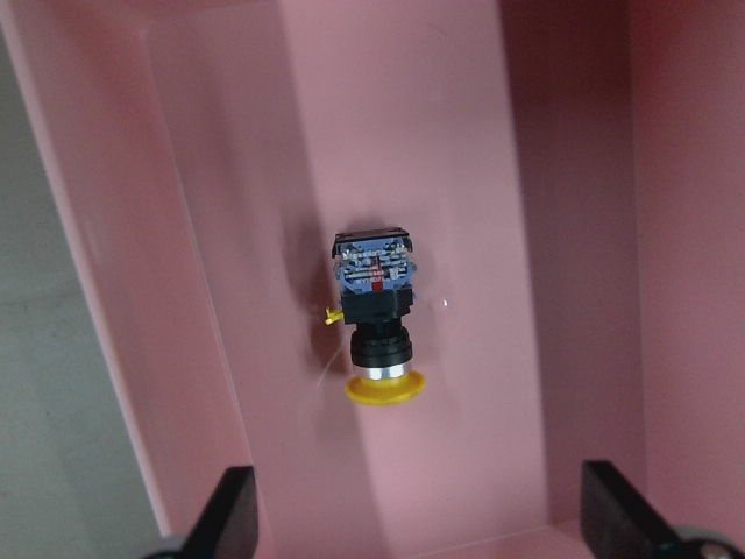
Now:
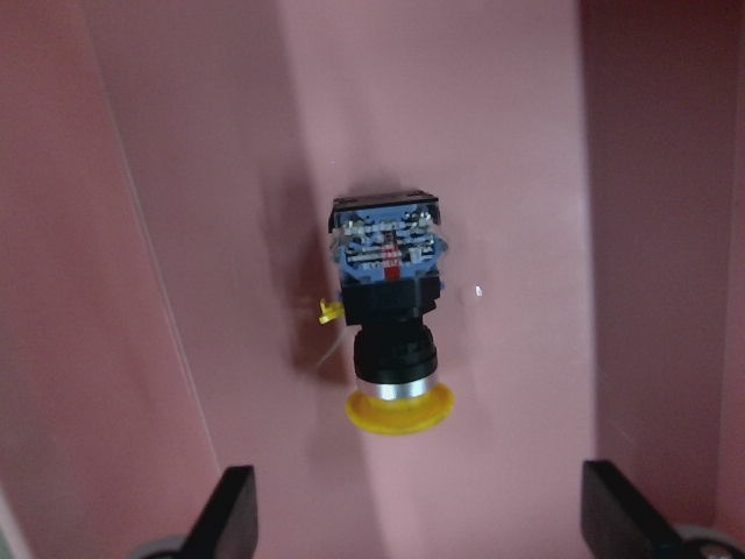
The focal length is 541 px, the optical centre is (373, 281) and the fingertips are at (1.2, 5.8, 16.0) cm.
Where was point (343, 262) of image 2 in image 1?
[342, 279]
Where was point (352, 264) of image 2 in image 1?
[348, 280]
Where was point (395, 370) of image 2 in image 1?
[380, 357]
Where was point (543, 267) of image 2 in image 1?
[492, 284]
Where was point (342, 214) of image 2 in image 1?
[342, 245]
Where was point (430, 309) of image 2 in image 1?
[405, 313]
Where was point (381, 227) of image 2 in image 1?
[369, 254]
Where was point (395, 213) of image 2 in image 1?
[379, 244]
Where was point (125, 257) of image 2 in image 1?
[188, 278]
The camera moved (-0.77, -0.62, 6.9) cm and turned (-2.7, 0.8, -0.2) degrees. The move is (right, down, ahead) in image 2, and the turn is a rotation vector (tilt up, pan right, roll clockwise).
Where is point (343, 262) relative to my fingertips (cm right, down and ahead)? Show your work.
Match in image 1: (342, 279)
Lens distortion: small
Without the rotation = (342, 279) rotated by (2.7, -0.8, 0.2) degrees = (334, 253)
Parallax in x = 334 - 343 = -9 px, too small to triangulate
Depth ≈ 16.8 cm
Right of the camera = (x - centre x) × depth / focal length = (343 - 373) × 16.8 / 541 = -0.9 cm
Down from the camera = (y - centre y) × depth / focal length = (262 - 281) × 16.8 / 541 = -0.6 cm
From the fingertips = (right, down, depth) - fingertips = (-0.9, -0.6, 16.8) - (1.2, 5.8, 16.0) = (-2.1, -6.4, 0.8) cm
Between the fingers? no
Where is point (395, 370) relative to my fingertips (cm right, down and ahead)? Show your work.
Match in image 1: (380, 357)
Lens distortion: small
Without the rotation = (380, 357) rotated by (2.7, -0.8, 0.2) degrees = (372, 331)
Parallax in y = 331 - 370 = -39 px
Pixels from centre = 331 - 281 = 50 px
Depth = (focal length × move down - pixels from centre × move ahead) / parallax = (541 × (-0.62) - 50 × 6.9) / (-39) = (-335.42 - 345) / (-39) = -680.42 / (-39) = 17.4 cm
Right of the camera = (x - centre x) × depth / focal length = (395 - 373) × 17.4 / 541 = 0.7 cm
Down from the camera = (y - centre y) × depth / focal length = (370 - 281) × 17.4 / 541 = 2.9 cm
From the fingertips = (right, down, depth) - fingertips = (0.7, 2.9, 17.4) - (1.2, 5.8, 16.0) = (-0.5, -2.9, 1.4) cm
Between the fingers? no
